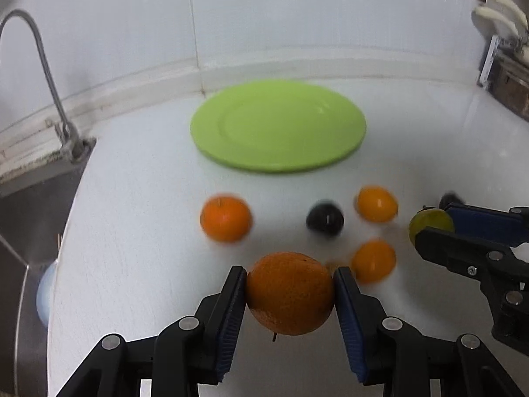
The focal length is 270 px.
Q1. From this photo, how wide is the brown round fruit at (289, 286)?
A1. It measures about 1.4 in.

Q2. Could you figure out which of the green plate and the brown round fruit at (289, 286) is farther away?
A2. It would be the green plate.

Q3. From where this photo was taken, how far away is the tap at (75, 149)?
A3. The depth is 12.1 in.

